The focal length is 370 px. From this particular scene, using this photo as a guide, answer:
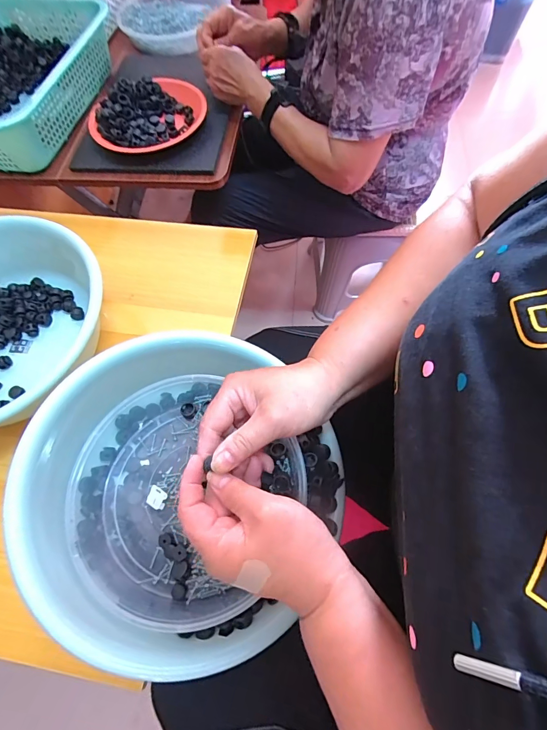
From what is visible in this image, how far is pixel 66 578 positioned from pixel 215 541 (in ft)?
0.557

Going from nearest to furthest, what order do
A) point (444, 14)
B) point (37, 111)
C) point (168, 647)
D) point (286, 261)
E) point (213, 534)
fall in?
point (213, 534), point (168, 647), point (444, 14), point (37, 111), point (286, 261)

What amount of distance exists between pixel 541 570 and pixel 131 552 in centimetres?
35.6

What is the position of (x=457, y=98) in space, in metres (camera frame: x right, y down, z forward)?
(0.314, -0.455, 0.639)

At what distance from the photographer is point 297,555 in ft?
0.757

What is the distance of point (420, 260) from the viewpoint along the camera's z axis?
0.321m

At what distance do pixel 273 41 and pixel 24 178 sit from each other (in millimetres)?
568

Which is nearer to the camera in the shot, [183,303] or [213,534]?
[213,534]

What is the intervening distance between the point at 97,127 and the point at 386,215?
1.900 feet

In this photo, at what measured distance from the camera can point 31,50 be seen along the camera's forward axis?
3.036ft

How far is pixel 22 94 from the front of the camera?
2.878ft

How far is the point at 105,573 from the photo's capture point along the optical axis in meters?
0.367

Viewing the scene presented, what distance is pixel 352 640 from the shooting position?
0.213m

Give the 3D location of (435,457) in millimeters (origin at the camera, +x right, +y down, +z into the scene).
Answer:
(83, 47, 189)

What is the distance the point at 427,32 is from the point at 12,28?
1050 mm

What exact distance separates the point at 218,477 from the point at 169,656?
16.5cm

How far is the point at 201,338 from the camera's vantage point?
1.355 feet

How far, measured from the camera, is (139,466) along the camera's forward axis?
431mm

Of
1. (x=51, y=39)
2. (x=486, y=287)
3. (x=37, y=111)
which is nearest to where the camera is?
(x=486, y=287)

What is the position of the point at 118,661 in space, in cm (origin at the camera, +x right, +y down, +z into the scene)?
(-12.2, 23.4, 29.0)

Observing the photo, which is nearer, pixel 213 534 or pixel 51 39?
pixel 213 534

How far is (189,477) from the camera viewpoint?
10.91 inches

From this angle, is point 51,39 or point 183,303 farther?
point 51,39
